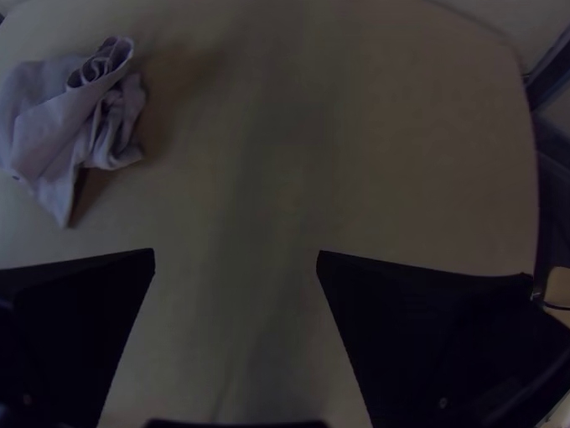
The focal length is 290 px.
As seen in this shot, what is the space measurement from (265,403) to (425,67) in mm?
426

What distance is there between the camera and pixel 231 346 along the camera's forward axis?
0.256m

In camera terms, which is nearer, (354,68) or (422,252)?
(422,252)

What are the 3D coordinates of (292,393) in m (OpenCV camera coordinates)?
(0.015, 0.179, 0.249)

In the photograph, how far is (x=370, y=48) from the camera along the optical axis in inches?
12.18

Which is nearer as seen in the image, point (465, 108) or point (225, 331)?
point (225, 331)

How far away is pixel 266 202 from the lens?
0.277 metres

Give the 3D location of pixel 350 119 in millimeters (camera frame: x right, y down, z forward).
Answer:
(73, -98, 292)

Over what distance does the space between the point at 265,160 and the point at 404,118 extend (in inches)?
6.49

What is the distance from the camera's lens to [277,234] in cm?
27.2

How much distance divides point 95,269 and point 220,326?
0.217 metres

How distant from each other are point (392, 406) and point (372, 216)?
0.223 m

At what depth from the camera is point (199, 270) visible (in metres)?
0.266

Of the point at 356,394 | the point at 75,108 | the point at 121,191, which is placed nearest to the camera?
the point at 75,108

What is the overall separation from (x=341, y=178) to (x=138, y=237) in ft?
0.706

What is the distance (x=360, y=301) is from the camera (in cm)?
8.5

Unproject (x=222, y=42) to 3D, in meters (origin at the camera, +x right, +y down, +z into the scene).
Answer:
(-0.072, -0.214, 0.309)

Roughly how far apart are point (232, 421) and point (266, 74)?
15.11 inches

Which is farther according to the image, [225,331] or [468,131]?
[468,131]

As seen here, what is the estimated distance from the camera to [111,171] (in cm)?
28.1

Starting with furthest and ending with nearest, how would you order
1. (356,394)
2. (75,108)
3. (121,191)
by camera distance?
(121,191) → (356,394) → (75,108)

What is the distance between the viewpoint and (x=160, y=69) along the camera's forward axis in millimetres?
302

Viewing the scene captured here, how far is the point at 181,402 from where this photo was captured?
9.63 inches
